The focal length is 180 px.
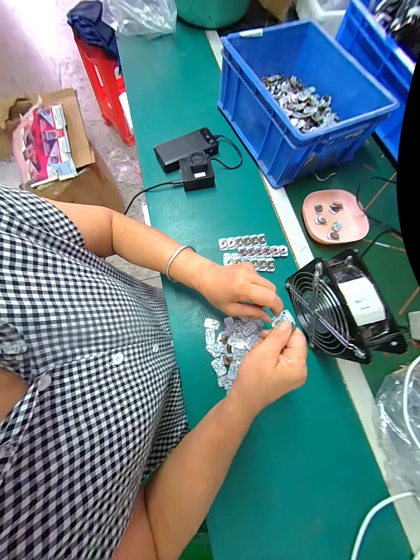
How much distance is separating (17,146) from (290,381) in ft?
5.24

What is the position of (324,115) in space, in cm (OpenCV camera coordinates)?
(29.2, -41.9, 46.5)

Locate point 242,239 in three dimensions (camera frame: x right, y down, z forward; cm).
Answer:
(7.6, -9.4, 42.0)

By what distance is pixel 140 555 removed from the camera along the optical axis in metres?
0.19

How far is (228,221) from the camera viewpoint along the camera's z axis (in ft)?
1.45

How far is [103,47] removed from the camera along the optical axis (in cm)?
94.1

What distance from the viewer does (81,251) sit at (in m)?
0.25

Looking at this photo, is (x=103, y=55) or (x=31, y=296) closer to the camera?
(x=31, y=296)

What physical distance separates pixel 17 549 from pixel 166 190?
522mm

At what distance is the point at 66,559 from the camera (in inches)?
5.19

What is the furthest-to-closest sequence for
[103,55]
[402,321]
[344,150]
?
[103,55], [344,150], [402,321]

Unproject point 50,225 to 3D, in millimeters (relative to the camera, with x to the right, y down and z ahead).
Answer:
(-187, -65, 215)

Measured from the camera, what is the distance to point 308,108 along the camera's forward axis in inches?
17.91

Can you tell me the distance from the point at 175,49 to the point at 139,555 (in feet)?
3.75

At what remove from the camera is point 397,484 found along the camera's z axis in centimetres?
28.8

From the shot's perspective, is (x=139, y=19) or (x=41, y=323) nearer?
(x=41, y=323)

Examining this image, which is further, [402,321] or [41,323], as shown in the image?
[402,321]

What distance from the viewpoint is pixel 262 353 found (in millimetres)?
213

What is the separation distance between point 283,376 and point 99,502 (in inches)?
7.82

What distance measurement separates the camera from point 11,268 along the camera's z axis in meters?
0.17

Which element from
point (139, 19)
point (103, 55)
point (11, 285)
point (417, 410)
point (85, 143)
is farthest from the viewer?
point (103, 55)

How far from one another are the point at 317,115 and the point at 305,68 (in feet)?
0.59

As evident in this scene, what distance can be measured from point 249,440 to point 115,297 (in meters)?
0.37
